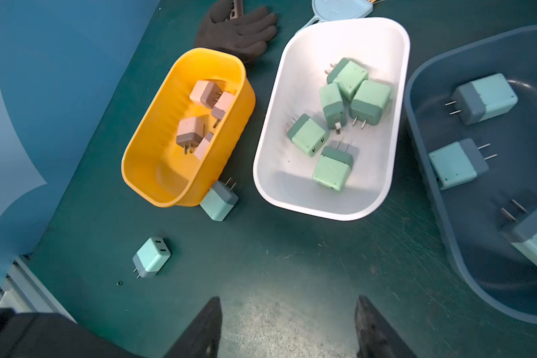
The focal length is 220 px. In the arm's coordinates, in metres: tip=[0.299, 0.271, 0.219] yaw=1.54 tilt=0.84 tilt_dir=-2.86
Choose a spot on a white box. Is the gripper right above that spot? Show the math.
White box: pixel (275, 180)
Going straight down, the gripper lands at: (340, 286)
Error right in the picture ≈ -0.079 m
Error up in the picture ≈ 0.133 m
Picture right, in the arm's axes = (cos(yaw), sin(yaw)) = (cos(1.54), sin(1.54)) = (0.031, 1.000)
Picture up, in the arm's axes = (-sin(yaw), cos(yaw)) = (-1.000, 0.031)
Move = error right × picture right + error up × picture up = -0.079 × (0.031, 1.000) + 0.133 × (-1.000, 0.031) = (-0.135, -0.075) m
Target = tip + move = (0.299, 0.271) + (-0.135, -0.075) = (0.164, 0.196) m
Length of the move = √((-0.135)² + (-0.075)²) = 0.154 m
Lined up (within 0.02 m)? 0.154 ≥ 0.02, so no
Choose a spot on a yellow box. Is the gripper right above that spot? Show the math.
Yellow box: pixel (137, 164)
Going straight down, the gripper lands at: (340, 286)
Error right in the picture ≈ -0.333 m
Error up in the picture ≈ 0.181 m
Picture right, in the arm's axes = (cos(yaw), sin(yaw)) = (cos(1.54), sin(1.54)) = (0.031, 1.000)
Picture up, in the arm's axes = (-sin(yaw), cos(yaw)) = (-1.000, 0.031)
Move = error right × picture right + error up × picture up = -0.333 × (0.031, 1.000) + 0.181 × (-1.000, 0.031) = (-0.191, -0.327) m
Target = tip + move = (0.299, 0.271) + (-0.191, -0.327) = (0.108, -0.056) m
Length of the move = √((-0.191)² + (-0.327)²) = 0.379 m
Lined up (within 0.02 m)? 0.379 ≥ 0.02, so no
